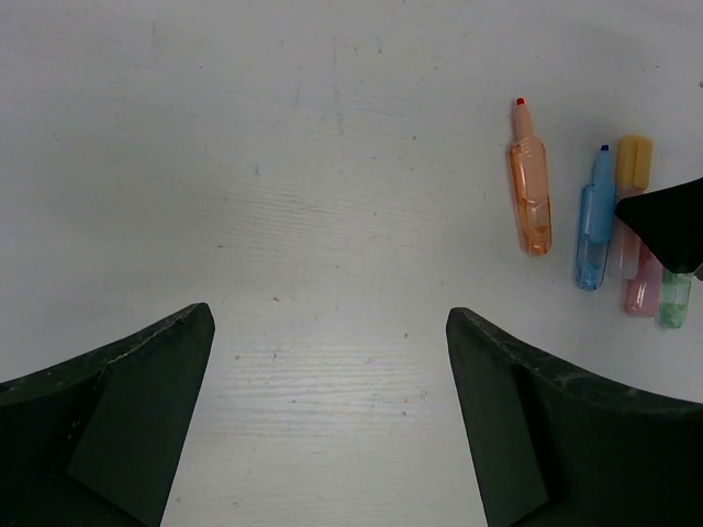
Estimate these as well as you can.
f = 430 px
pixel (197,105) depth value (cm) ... 25.8
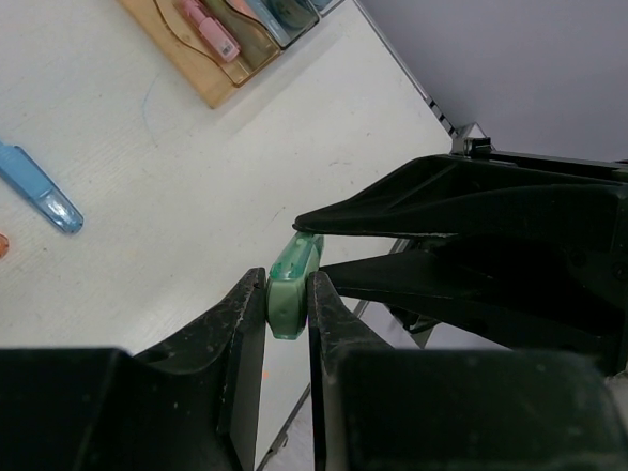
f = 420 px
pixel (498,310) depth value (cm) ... 16.4
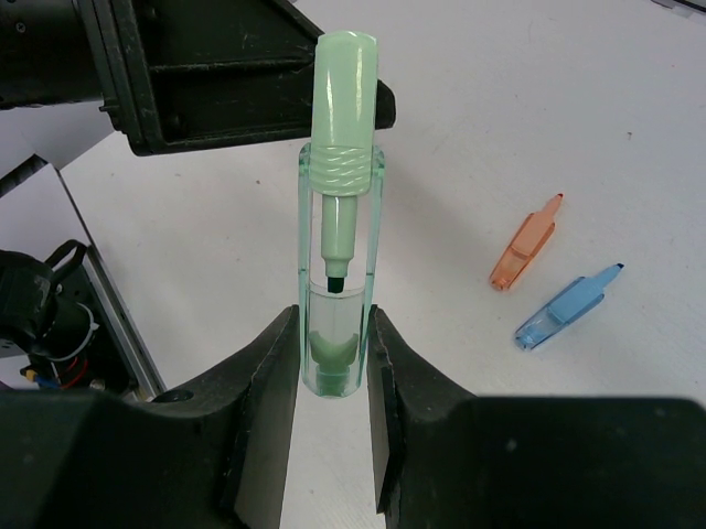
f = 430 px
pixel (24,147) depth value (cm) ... 62.6
